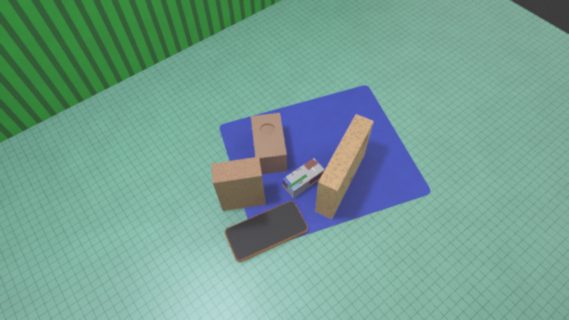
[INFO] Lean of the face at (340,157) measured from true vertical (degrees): 90
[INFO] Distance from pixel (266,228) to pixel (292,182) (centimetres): 9.6
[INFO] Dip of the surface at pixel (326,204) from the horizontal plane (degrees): 90
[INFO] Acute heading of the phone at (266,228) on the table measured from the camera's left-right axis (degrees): 25
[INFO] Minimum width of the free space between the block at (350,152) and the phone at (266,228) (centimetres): 2.6
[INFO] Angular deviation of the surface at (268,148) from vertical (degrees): 90
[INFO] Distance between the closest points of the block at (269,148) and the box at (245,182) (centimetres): 2.9
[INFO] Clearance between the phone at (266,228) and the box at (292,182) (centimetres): 0.8
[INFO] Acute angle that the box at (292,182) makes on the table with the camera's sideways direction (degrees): 37
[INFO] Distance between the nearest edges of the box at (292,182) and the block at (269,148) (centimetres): 2.2
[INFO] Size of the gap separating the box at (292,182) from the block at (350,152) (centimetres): 1.6
